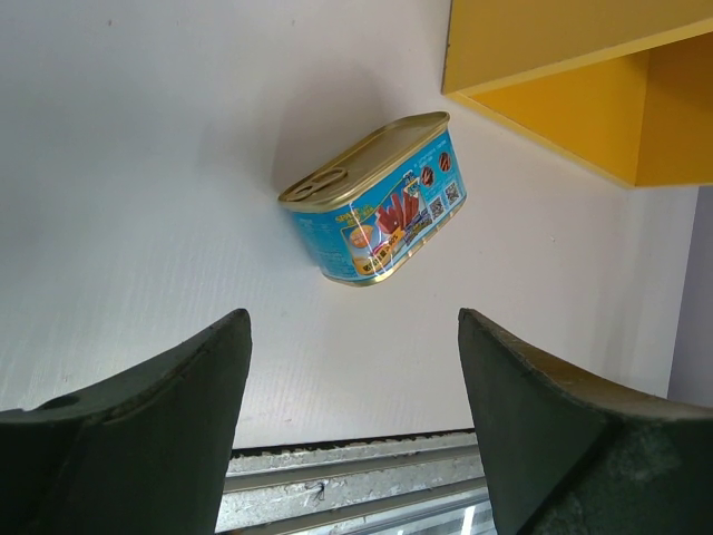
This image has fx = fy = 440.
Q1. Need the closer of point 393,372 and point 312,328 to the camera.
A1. Point 312,328.

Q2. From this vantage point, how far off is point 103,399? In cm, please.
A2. About 7.6 cm.

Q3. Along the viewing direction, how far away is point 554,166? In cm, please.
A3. About 40.6 cm.

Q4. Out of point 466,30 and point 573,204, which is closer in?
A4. Point 466,30.

